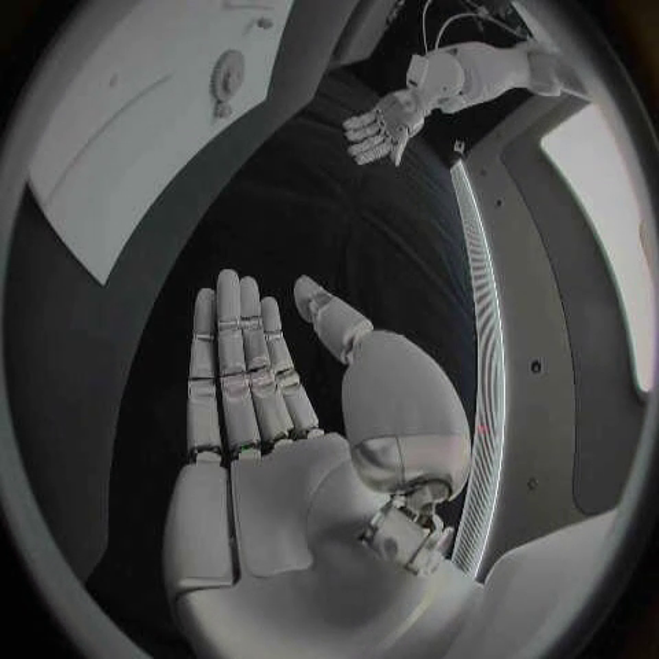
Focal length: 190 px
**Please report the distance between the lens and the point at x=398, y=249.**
Its depth is about 103.3 cm.

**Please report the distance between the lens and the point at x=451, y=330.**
Its depth is about 106.1 cm.

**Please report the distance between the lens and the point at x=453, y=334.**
Its depth is about 106.1 cm.

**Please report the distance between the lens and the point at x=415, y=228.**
Its depth is about 117.7 cm.

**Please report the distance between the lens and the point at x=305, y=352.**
Its depth is about 62.0 cm.

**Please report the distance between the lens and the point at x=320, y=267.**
Its depth is about 68.8 cm.

